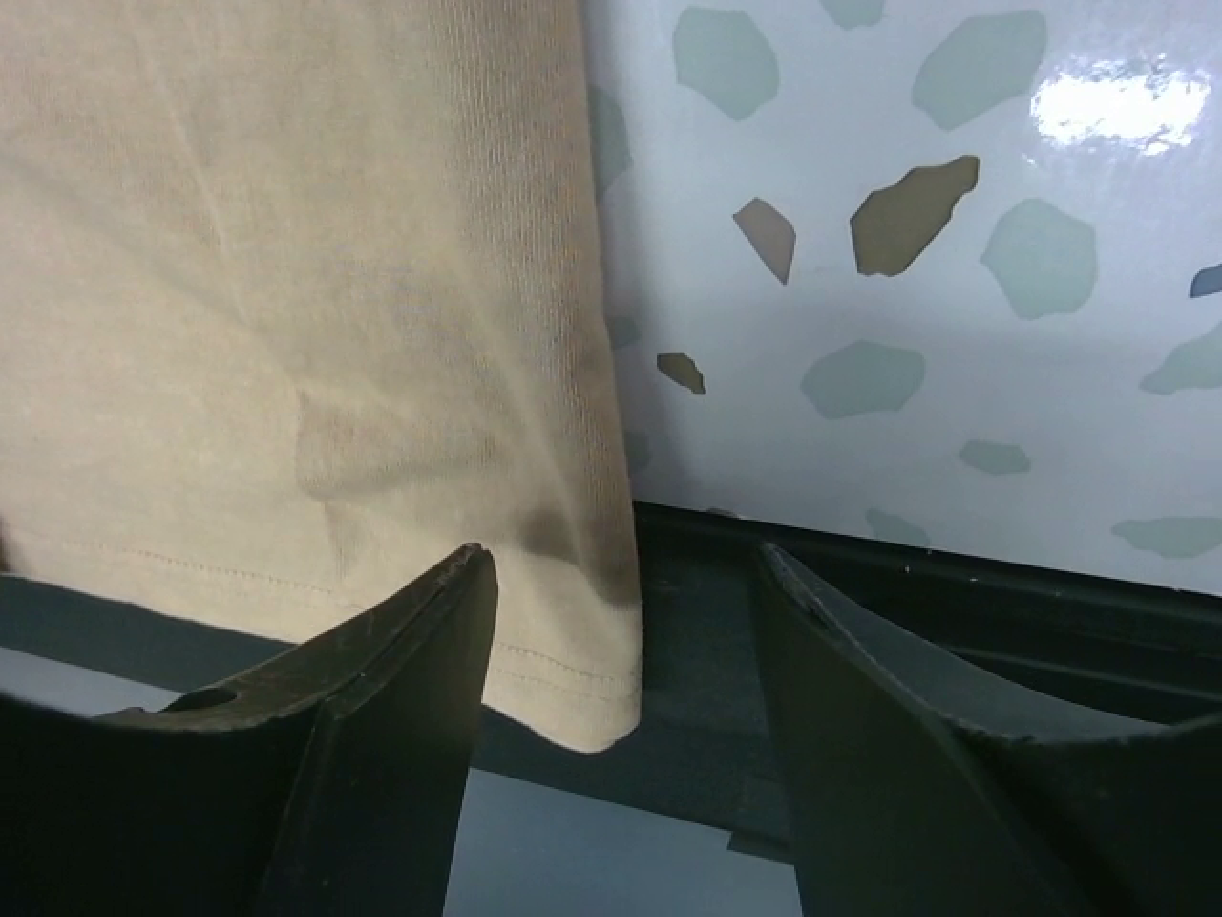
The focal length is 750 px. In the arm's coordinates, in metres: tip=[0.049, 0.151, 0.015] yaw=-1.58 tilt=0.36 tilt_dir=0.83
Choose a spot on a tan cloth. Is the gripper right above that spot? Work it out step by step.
Tan cloth: at (308, 352)
Going straight down, the gripper lands at: (619, 560)
Offset right in the image ≈ -0.066 m
Offset up in the image ≈ 0.033 m
Image right, in the arm's axes = (cos(yaw), sin(yaw)) = (cos(-1.58), sin(-1.58)) = (-0.009, -1.000)
Image up, in the arm's axes = (-sin(yaw), cos(yaw)) = (1.000, -0.009)
Move = offset right · image right + offset up · image up = -0.066 · (-0.009, -1.000) + 0.033 · (1.000, -0.009) = (0.034, 0.066) m
Target = tip + move = (0.049, 0.151) + (0.034, 0.066) = (0.083, 0.217) m
Distance to move = √(0.034² + 0.066²) = 0.074 m
Lined up (within 0.02 m)? 0.074 ≥ 0.02, so no
